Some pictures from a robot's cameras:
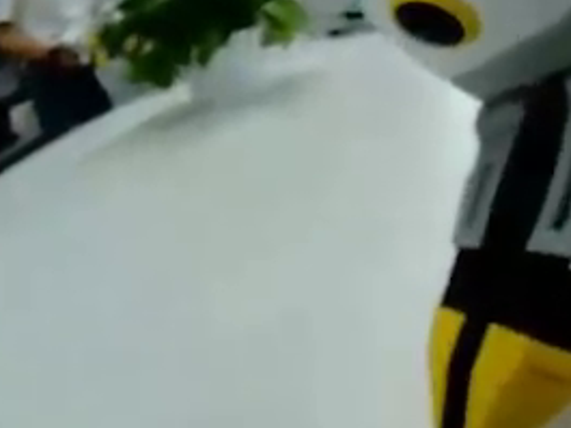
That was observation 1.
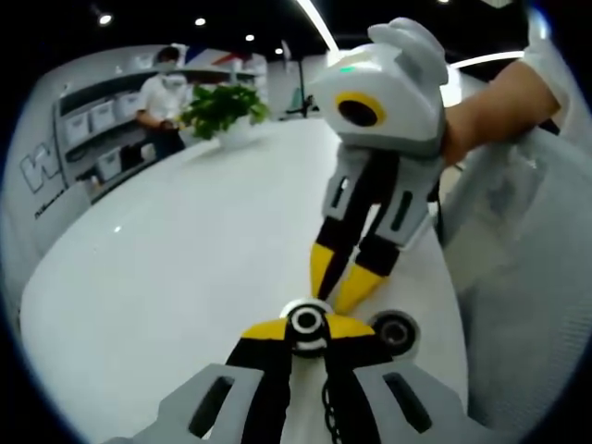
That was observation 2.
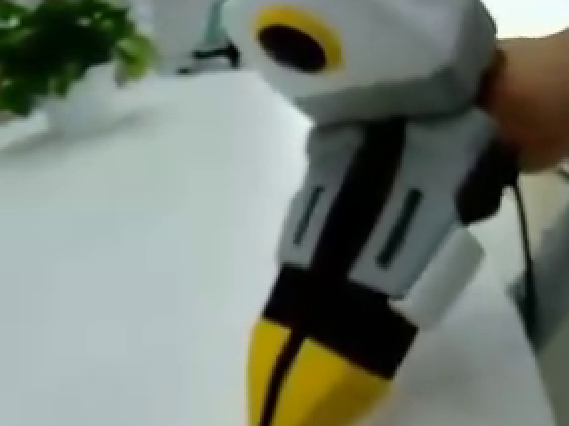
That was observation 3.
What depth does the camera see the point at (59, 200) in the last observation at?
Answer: 413mm
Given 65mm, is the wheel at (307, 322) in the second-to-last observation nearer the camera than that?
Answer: no
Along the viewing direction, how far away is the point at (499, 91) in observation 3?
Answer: 133mm
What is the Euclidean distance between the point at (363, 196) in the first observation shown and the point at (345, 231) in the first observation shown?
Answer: 52mm
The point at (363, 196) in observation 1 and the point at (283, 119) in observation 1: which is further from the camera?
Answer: the point at (283, 119) in observation 1
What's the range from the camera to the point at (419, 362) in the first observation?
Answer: 180mm
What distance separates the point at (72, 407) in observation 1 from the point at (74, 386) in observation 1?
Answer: 17mm
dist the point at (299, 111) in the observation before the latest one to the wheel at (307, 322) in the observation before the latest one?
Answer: 2041mm
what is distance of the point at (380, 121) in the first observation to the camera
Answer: 518mm
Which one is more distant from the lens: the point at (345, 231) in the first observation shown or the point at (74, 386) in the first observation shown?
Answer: the point at (345, 231) in the first observation shown
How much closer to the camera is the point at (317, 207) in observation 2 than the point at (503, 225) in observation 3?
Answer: 64mm
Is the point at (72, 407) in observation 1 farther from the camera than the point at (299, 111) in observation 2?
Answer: no
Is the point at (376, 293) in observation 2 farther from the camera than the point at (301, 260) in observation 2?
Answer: no
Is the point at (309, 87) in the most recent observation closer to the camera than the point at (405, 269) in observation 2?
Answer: yes
